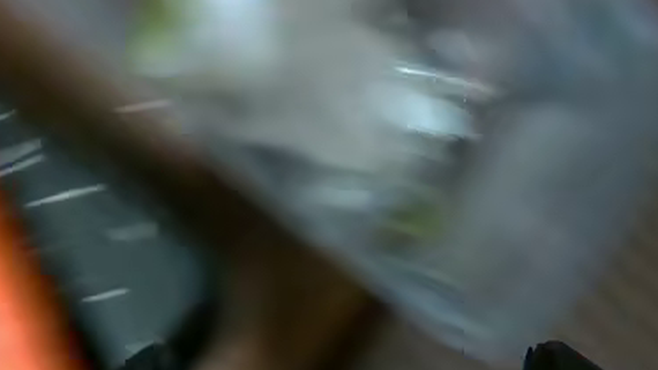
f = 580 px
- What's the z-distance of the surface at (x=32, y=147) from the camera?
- 22.4 centimetres
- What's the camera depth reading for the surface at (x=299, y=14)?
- 22.0 centimetres
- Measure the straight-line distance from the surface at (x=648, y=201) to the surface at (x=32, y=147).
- 31.0 centimetres
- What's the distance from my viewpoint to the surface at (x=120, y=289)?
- 23.2 centimetres
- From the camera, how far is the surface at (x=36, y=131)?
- 22.4 centimetres
